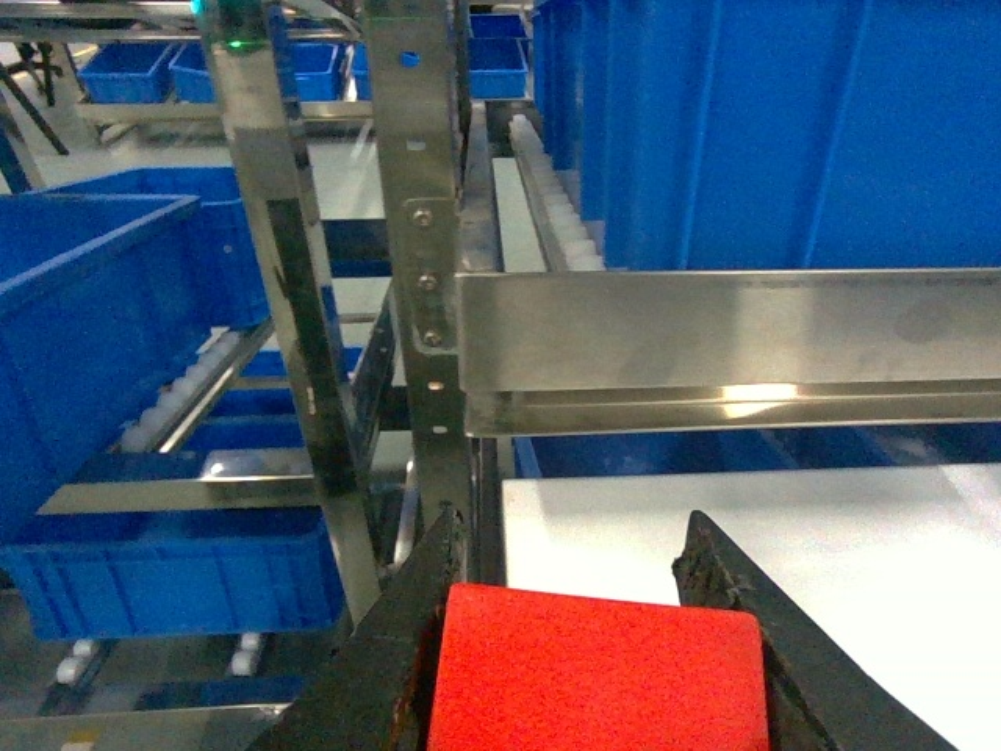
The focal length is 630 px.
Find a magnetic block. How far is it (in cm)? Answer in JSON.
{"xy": [599, 670], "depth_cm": 6.5}
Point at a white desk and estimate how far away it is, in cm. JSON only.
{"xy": [815, 540], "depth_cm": 41.8}
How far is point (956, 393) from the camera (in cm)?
38.3
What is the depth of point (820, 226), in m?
0.325
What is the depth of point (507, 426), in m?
0.383
